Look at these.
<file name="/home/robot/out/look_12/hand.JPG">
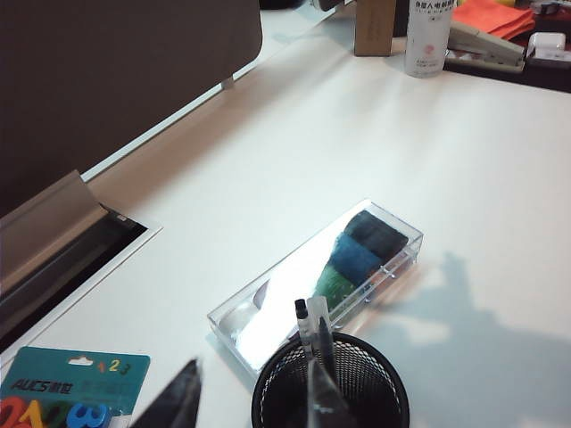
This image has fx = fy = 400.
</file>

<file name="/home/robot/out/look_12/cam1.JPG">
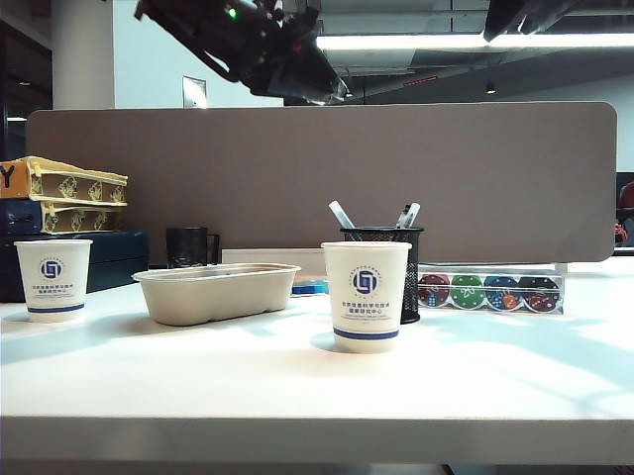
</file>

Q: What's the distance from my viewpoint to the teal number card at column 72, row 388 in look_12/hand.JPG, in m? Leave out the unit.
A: 0.352
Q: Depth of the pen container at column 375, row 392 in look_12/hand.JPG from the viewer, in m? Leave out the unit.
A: 0.267
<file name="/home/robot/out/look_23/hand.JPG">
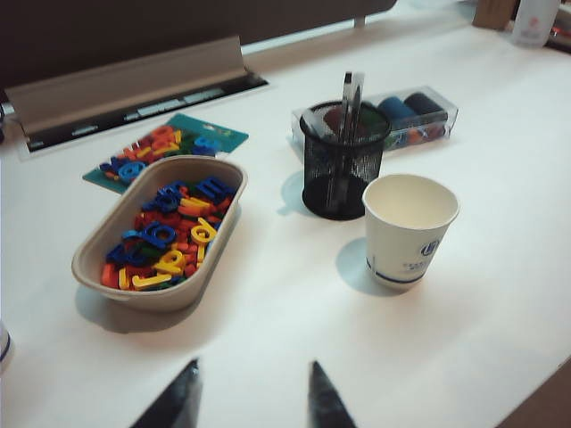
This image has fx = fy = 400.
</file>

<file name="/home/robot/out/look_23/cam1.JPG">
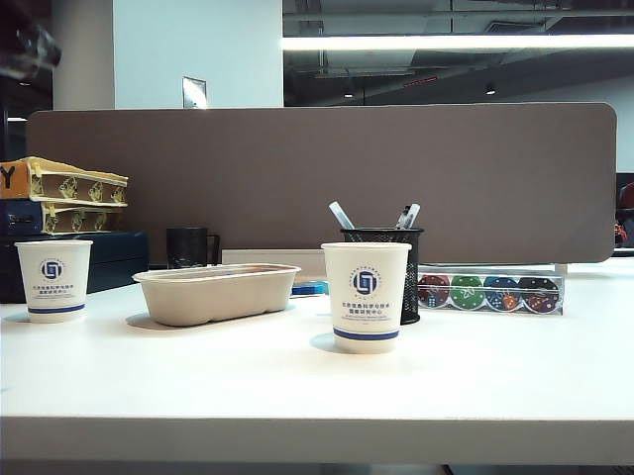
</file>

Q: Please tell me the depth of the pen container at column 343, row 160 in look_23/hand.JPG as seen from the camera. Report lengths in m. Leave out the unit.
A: 0.384
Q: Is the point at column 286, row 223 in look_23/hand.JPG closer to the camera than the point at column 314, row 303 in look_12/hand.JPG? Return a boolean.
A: False
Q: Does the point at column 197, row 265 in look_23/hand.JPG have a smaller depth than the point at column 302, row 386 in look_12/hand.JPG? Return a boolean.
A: False
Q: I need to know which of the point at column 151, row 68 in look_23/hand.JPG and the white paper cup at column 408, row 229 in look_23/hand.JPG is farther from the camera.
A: point at column 151, row 68 in look_23/hand.JPG
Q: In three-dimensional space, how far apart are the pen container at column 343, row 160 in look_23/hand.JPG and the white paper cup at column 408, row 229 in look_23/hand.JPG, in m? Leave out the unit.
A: 0.111
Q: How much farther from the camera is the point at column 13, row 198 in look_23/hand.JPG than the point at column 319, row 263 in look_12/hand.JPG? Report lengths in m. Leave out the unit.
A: 0.091
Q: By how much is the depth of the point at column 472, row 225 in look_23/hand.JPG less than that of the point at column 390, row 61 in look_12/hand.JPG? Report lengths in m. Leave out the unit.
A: 0.316
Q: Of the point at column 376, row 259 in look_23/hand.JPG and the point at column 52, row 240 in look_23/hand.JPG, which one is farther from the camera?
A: point at column 52, row 240 in look_23/hand.JPG
